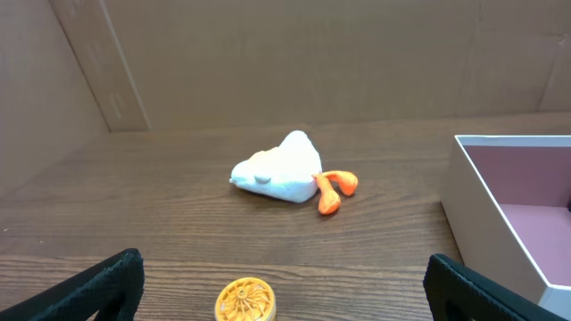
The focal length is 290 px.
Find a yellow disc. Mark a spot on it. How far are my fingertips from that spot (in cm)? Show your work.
Where the fingertips would meet: pixel (283, 264), depth ≈ 9.5 cm
Yellow disc: pixel (246, 298), depth ≈ 24.6 cm
Forward = object depth − fingertip depth = 24.6 − 9.5 = 15.1 cm
Right of the fingertips ≈ -3.3 cm
Down from the fingertips ≈ 8.3 cm
Straight-line distance = √(forward² + right² + down²) = √(15.1² + (-3.3)² + 8.3²) = 17.5 cm
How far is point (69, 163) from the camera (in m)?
0.57
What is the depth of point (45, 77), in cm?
54.8
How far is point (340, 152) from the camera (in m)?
0.50
